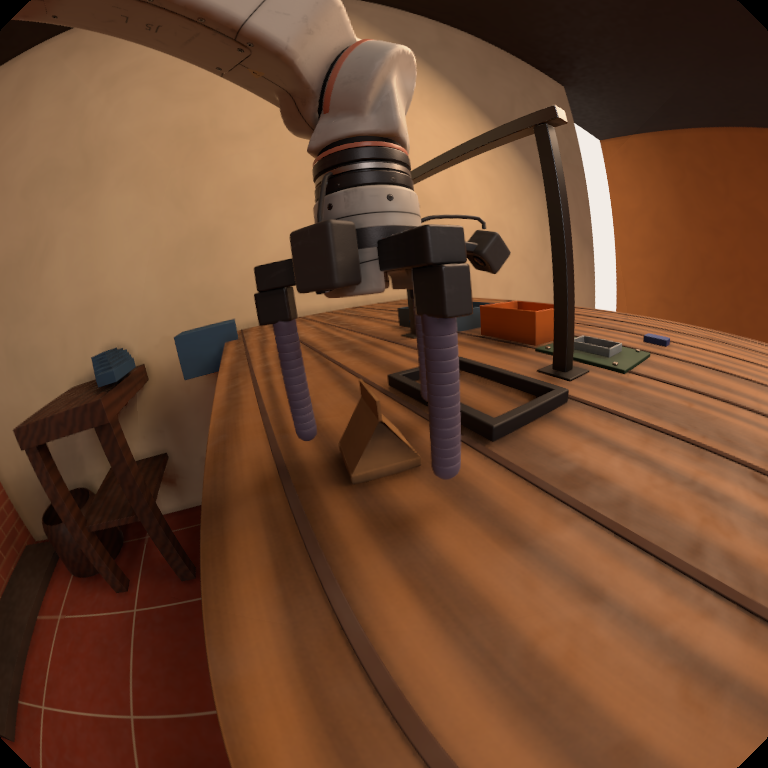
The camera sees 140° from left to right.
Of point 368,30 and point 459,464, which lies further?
point 368,30

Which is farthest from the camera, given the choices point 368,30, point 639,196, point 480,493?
point 639,196

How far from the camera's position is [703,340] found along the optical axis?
429 mm

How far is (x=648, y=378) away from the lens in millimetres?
303

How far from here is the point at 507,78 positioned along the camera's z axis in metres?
1.54

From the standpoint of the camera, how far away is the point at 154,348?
1.15m

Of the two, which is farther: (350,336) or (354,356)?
(350,336)

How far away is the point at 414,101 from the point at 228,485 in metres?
2.12

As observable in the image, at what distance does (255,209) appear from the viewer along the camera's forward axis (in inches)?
47.28

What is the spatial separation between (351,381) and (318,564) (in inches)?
11.75

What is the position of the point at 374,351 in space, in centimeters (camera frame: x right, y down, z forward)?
(-1.7, -5.9, 57.3)

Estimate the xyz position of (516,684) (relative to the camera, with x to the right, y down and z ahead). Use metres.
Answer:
(0.049, 0.110, 0.070)

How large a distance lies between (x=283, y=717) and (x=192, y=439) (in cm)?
155.8

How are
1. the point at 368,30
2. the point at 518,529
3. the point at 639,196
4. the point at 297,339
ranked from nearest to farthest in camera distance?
the point at 518,529 → the point at 297,339 → the point at 368,30 → the point at 639,196

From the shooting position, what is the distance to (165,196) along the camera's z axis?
987 millimetres

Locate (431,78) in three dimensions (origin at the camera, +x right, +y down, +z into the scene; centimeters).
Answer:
(30.6, -196.8, 132.8)

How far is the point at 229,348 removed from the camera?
33.67 inches

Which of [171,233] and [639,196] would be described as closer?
[171,233]

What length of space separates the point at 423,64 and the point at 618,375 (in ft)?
7.44

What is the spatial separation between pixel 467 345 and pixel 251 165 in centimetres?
134.7

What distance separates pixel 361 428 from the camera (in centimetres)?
22.1

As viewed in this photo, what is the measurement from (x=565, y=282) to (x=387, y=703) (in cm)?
40.1

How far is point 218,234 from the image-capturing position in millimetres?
1159
